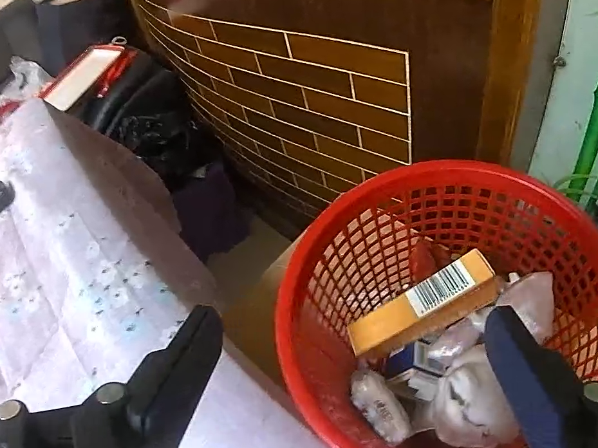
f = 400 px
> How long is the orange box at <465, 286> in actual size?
10.4 centimetres
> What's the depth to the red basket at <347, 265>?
27.8 centimetres
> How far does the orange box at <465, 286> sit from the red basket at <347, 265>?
8.4 centimetres
